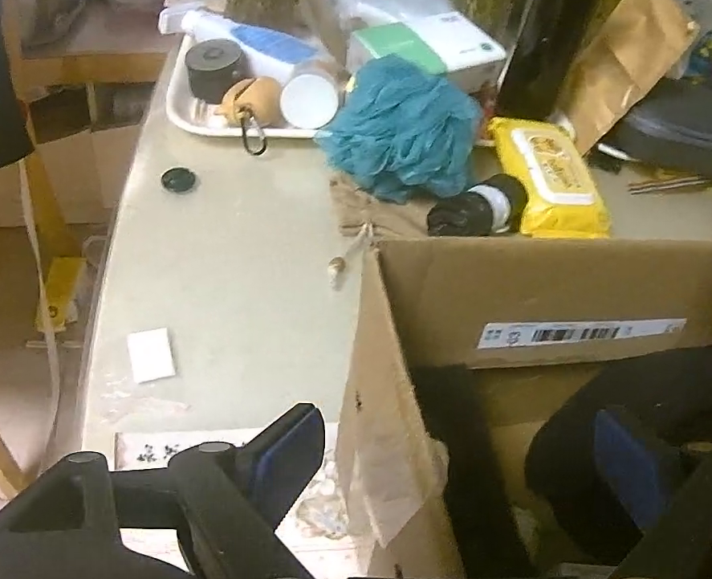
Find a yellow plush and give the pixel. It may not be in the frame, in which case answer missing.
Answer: missing
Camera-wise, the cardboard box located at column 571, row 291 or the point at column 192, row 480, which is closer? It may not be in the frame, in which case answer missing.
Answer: The point at column 192, row 480
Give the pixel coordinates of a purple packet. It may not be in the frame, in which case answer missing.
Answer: missing
